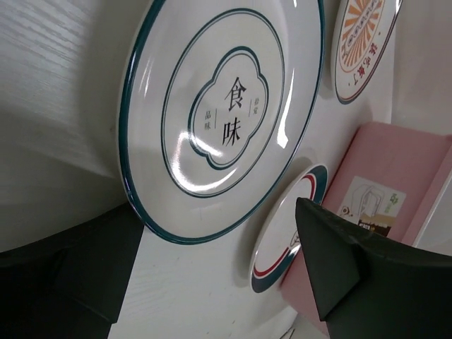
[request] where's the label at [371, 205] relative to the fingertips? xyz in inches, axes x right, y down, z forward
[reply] (9.2, 1.3, 11.2)
